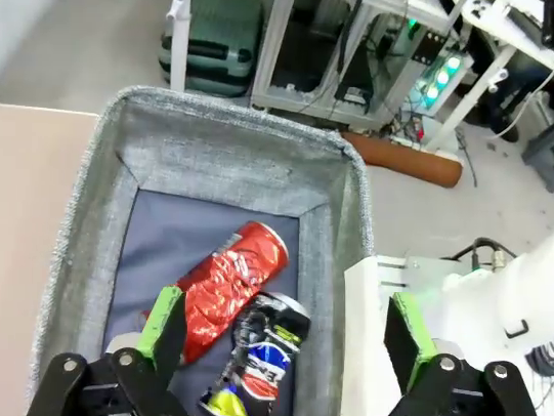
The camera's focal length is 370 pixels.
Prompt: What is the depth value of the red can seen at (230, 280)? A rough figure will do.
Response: About 29 cm.

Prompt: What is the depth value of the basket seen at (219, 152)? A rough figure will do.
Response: About 33 cm.

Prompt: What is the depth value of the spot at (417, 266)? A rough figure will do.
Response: About 55 cm.

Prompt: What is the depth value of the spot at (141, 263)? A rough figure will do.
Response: About 31 cm.

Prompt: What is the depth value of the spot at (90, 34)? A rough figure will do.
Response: About 167 cm.

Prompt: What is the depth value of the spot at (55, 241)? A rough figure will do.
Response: About 30 cm.

